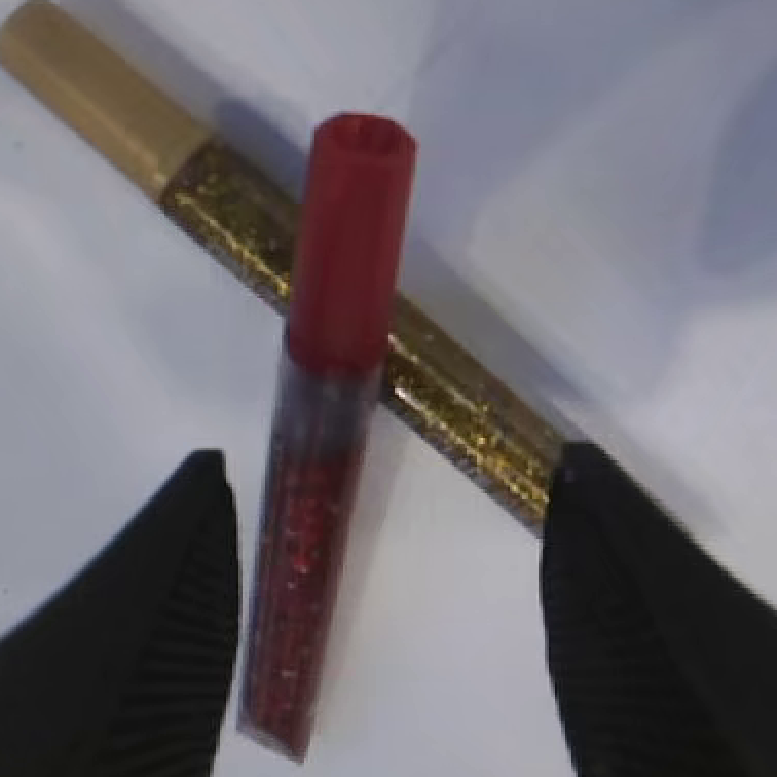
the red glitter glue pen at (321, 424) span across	1.4 cm.
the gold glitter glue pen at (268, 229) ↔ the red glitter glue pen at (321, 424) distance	2.9 cm.
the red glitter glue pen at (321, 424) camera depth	14.1 cm.
